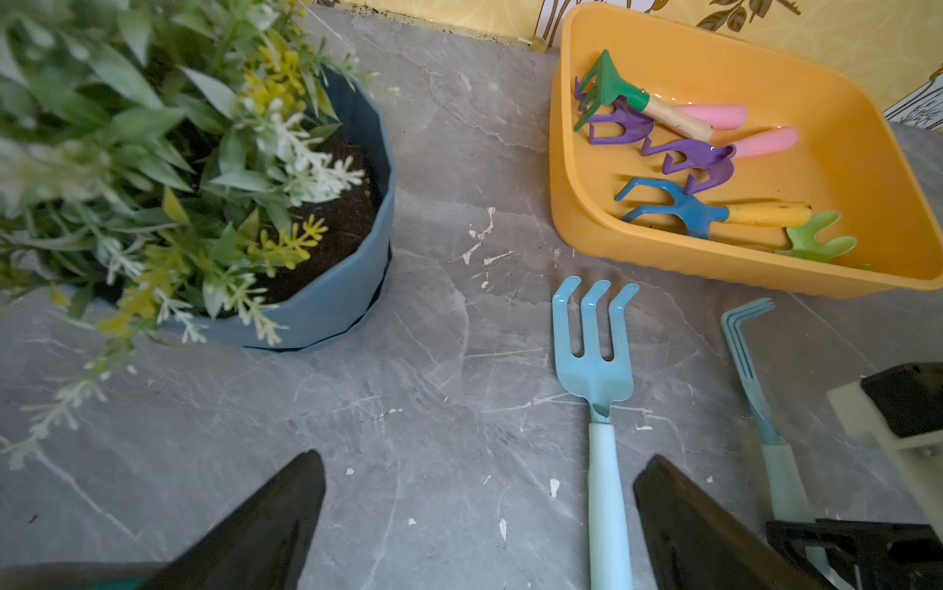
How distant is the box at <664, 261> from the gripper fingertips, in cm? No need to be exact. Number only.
25
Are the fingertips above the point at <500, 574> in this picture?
yes
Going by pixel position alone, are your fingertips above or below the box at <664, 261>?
below
